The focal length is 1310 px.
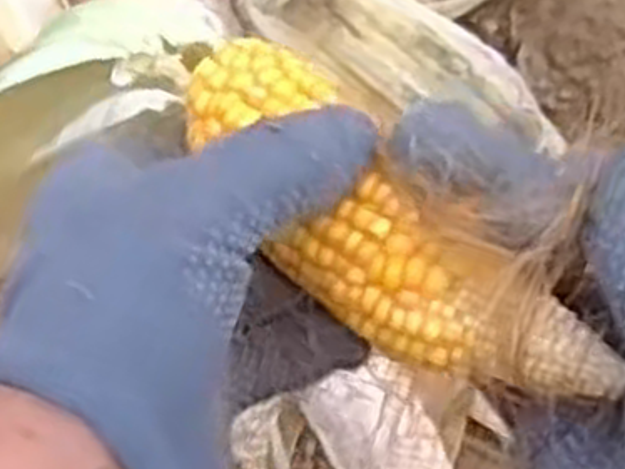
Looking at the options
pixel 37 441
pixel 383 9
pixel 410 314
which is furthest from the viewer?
pixel 383 9

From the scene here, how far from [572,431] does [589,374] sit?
26 millimetres

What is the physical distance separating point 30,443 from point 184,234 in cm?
5.4

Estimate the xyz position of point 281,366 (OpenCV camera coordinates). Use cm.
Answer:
(-0.8, 3.5, 34.4)

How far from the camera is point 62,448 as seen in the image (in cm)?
25.6

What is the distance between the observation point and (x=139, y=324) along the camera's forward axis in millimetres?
264

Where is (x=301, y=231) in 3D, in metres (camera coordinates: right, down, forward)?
(-0.003, -0.001, 0.322)

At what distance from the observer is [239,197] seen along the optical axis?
0.28 m

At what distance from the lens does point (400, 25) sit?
0.70m

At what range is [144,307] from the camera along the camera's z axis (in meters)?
0.27

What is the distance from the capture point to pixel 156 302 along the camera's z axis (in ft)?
0.88

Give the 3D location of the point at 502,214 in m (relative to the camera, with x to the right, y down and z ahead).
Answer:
(0.041, -0.004, 0.289)

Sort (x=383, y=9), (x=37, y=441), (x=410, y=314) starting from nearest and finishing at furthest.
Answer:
(x=37, y=441)
(x=410, y=314)
(x=383, y=9)

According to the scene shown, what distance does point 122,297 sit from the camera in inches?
10.40

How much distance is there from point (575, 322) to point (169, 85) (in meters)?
0.14

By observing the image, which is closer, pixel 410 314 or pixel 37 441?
pixel 37 441

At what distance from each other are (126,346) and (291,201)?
0.06 m

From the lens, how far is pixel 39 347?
10.34 inches

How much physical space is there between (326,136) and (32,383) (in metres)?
0.09

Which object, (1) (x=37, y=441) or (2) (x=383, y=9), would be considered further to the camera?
(2) (x=383, y=9)

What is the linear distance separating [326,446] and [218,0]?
10.88 inches

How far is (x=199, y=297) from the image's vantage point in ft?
0.90
